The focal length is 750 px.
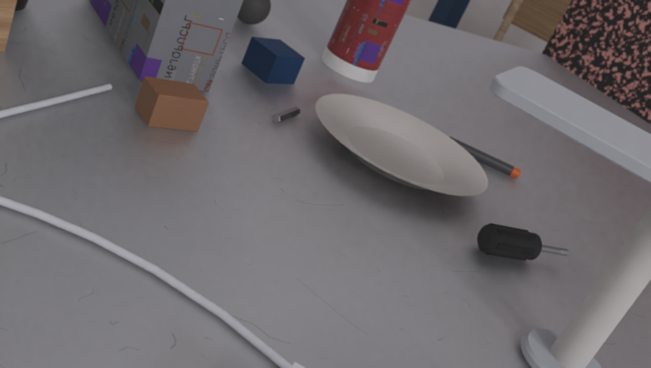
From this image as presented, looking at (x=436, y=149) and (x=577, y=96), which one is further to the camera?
(x=436, y=149)

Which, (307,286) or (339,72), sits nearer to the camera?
(307,286)

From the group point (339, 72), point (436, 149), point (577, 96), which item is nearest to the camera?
point (577, 96)

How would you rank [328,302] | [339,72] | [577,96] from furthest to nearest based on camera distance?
[339,72], [577,96], [328,302]

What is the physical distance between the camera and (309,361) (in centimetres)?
38.4

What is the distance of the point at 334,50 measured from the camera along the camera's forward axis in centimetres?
83.2

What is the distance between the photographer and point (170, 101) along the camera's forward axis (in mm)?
532

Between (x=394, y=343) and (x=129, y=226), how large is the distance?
0.16 m

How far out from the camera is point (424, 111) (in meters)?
0.84

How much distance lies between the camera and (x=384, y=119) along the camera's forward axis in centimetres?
72.8

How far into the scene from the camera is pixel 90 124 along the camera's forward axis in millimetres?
503

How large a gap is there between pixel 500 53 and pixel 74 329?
112.4 centimetres

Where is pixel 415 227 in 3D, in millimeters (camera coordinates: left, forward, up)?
(-69, 573, -33)

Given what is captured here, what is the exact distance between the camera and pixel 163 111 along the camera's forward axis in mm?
533

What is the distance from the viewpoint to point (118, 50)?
633 millimetres

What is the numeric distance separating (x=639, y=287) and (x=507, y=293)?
0.376ft

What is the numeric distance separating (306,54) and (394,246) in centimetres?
37.1

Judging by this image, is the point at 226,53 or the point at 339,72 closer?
the point at 226,53

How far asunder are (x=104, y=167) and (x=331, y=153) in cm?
21.7

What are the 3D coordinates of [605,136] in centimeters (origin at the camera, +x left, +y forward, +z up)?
(-15.2, 40.7, 2.6)

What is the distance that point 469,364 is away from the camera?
44.2cm

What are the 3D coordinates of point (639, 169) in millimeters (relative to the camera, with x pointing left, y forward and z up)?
(-165, 394, 7)

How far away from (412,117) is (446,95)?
208mm
